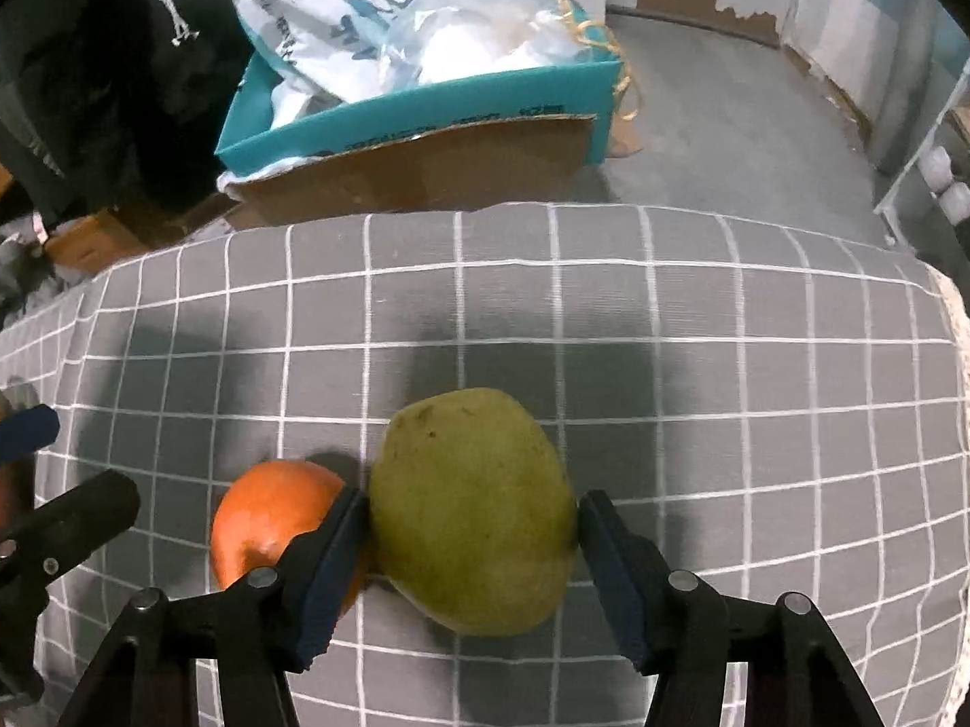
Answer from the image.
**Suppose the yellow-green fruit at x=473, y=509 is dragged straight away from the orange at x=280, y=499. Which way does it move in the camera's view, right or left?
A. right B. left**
A

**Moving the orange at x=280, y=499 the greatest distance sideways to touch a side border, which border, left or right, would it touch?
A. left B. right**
B

